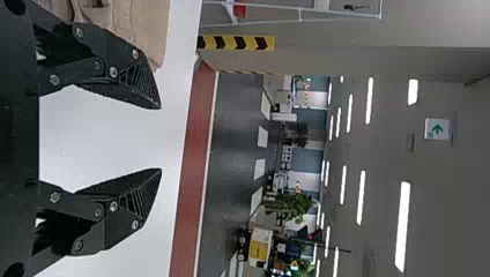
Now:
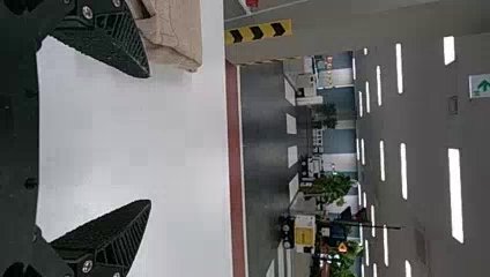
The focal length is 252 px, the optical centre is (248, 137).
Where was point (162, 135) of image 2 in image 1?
[103, 133]
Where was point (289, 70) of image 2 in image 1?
[268, 85]
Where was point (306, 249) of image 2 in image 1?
[259, 264]
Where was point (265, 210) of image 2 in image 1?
[223, 220]
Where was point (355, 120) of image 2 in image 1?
[324, 142]
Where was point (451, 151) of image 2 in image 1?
[403, 185]
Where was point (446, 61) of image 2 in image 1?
[409, 102]
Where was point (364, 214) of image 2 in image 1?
[320, 234]
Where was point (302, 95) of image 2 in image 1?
[277, 110]
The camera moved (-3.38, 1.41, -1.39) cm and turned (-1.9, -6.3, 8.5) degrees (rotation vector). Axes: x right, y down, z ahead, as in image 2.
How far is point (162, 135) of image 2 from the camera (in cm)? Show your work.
Same point in image 1: (103, 133)
Lens distortion: small
Corrected for the turn = (103, 133) rotated by (1.9, 6.3, -8.5) degrees = (138, 143)
Parallax in x = 138 - 162 = -24 px
Pixels from centre = 138 - 248 = -110 px
Depth = (focal length · move right - pixels from centre · move ahead) / parallax = (252 · (-3.38) - (-110) · (-1.39)) / (-24) = (-851.76 - 152.9) / (-24) = -1004.66 / (-24) = 41.9 cm
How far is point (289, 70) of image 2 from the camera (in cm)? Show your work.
Same point in image 1: (268, 85)
Lens distortion: small
Corrected for the turn = (268, 85) rotated by (1.9, 6.3, -8.5) degrees = (288, 71)
Parallax in x = 288 - 289 = -1 px, too small to triangulate
Estimated depth ≈ 677.0 cm
